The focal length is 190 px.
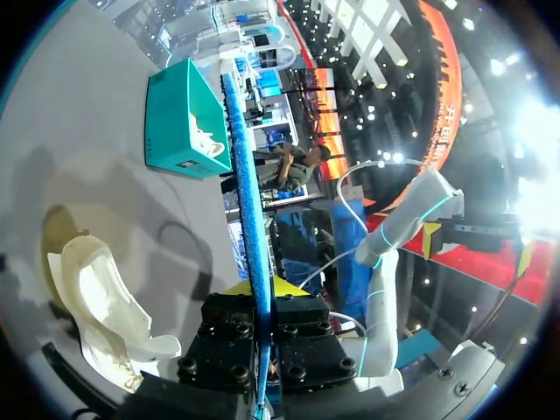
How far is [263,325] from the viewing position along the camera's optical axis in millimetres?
67

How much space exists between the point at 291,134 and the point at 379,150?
2.924 meters

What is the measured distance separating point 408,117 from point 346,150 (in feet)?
8.610

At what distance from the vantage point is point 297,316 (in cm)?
6.3

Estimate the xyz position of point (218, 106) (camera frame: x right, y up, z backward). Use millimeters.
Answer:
(-231, 427, -656)

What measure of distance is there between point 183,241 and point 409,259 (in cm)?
574.5

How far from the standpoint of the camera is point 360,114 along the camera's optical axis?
515.5 centimetres

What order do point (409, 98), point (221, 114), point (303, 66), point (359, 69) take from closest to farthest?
point (221, 114)
point (409, 98)
point (359, 69)
point (303, 66)

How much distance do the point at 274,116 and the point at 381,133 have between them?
11.789 feet

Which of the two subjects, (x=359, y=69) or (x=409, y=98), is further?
(x=359, y=69)

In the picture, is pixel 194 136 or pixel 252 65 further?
pixel 252 65

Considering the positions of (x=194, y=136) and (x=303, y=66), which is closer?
(x=194, y=136)

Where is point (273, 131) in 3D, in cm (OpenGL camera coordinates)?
(-2.9, 261.6, -584.9)

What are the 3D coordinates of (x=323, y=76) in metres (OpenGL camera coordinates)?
(1.828, 4.963, -5.435)

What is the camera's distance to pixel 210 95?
56.8cm

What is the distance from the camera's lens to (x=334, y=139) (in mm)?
5953

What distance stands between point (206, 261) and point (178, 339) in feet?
1.066

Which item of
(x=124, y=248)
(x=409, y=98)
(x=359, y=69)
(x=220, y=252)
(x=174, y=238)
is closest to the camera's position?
(x=124, y=248)

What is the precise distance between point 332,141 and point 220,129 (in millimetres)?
6078

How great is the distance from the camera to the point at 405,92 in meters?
3.202

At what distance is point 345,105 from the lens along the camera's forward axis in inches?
220.12

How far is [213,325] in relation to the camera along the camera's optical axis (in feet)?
0.197

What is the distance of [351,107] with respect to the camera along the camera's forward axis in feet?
18.097
